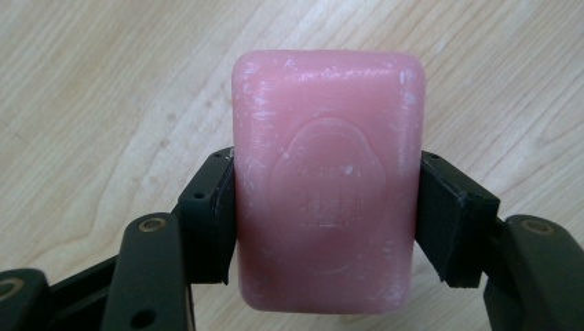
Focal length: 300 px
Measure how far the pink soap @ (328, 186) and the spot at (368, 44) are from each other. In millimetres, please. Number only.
75
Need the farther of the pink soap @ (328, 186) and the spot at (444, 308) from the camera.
spot at (444, 308)
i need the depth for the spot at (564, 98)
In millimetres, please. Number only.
122
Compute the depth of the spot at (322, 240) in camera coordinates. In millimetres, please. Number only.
81
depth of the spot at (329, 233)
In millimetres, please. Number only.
80
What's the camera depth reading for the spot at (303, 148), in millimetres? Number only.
76
